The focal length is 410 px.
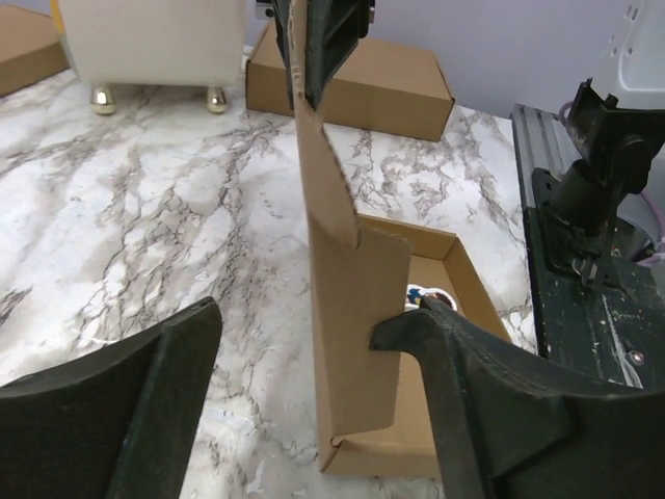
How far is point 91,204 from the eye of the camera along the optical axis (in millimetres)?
358

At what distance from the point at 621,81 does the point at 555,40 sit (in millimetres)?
340

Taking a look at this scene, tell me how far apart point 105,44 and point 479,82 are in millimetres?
553

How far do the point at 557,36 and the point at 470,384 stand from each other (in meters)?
0.701

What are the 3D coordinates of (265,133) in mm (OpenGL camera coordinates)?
(-86, 147, -494)

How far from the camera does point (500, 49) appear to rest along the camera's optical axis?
640mm

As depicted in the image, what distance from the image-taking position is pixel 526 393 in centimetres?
6.5

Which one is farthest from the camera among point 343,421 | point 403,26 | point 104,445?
point 403,26

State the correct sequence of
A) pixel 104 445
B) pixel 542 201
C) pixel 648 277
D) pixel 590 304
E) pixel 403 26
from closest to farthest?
pixel 104 445 < pixel 590 304 < pixel 648 277 < pixel 542 201 < pixel 403 26

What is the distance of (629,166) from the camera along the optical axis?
1.215ft

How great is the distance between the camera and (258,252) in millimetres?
352

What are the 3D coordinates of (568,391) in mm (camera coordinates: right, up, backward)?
(36, -21, -63)

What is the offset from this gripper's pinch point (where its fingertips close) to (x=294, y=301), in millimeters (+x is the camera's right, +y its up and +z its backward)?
(-26, -18, -171)

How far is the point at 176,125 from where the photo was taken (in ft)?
1.550

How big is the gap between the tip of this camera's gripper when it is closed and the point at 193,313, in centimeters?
4.5

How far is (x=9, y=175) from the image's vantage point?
365mm

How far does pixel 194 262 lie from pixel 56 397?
279 millimetres

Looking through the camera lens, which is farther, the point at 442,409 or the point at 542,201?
the point at 542,201

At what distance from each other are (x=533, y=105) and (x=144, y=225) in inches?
25.18

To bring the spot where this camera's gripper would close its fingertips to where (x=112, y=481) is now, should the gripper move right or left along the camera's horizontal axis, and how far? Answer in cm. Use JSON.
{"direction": "left", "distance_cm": 3.5}

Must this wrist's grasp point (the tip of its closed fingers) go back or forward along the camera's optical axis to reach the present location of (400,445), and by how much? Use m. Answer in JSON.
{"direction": "forward", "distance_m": 0.063}

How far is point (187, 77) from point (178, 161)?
11.3cm

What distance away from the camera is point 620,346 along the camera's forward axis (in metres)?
0.344

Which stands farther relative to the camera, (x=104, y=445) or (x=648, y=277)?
(x=648, y=277)

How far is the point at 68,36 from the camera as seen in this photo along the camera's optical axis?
14.74 inches

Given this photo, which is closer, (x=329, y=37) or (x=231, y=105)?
(x=329, y=37)

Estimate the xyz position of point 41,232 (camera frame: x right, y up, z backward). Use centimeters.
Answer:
(-23.8, 1.8, -32.5)
